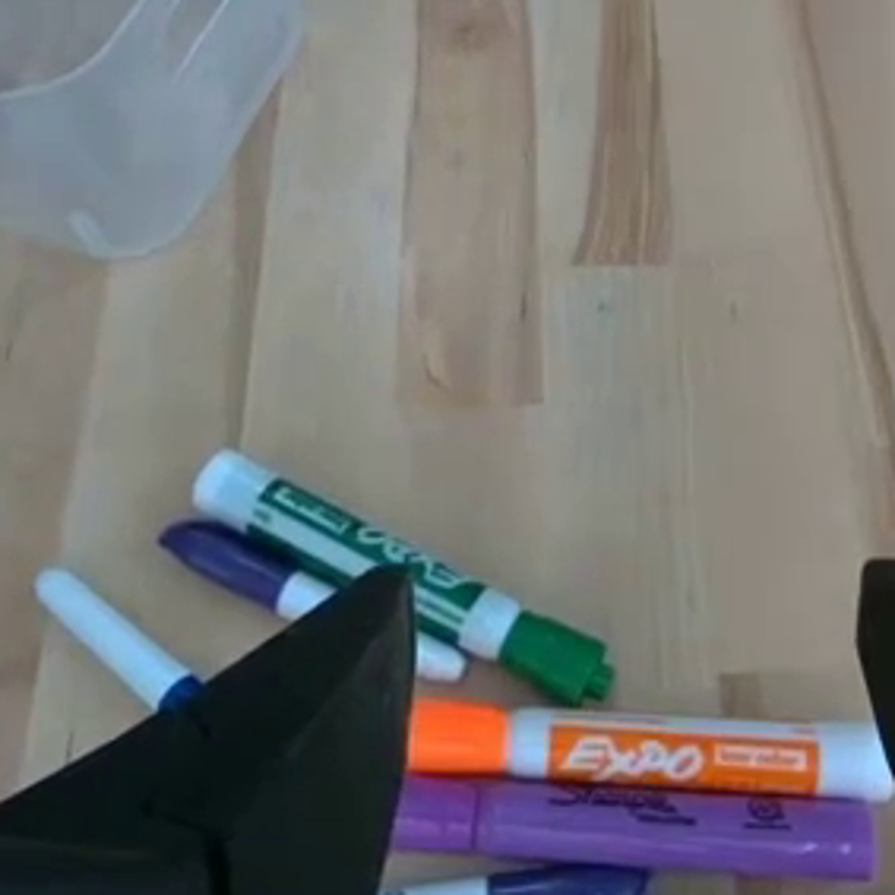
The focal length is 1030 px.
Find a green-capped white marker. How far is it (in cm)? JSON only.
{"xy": [466, 611], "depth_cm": 25.9}
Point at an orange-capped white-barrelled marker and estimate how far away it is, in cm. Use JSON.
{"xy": [798, 760], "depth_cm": 24.2}
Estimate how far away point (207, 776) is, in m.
0.063
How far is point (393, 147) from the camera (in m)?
0.342
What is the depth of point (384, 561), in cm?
26.3
